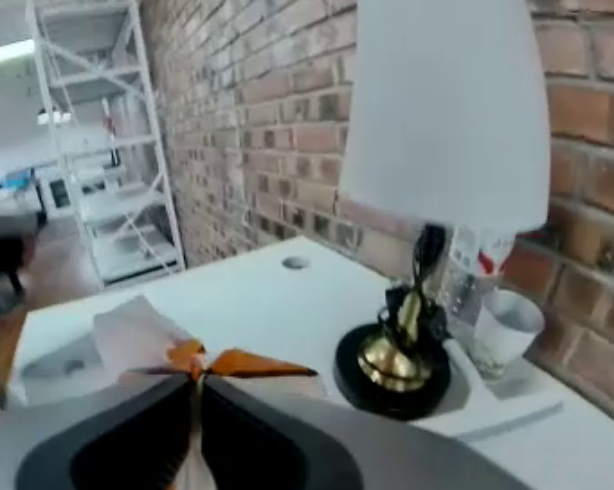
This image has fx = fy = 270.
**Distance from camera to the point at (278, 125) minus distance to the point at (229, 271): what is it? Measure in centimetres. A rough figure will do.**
Estimated 10 cm.

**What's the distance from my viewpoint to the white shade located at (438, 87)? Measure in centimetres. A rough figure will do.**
I'd estimate 14 cm.

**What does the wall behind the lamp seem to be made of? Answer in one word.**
Brick

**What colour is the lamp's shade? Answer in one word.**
White

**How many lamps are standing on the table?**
Just one

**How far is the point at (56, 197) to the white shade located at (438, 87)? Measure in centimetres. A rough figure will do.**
About 460 cm.

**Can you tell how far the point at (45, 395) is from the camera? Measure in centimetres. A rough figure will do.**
Maybe 19 cm.

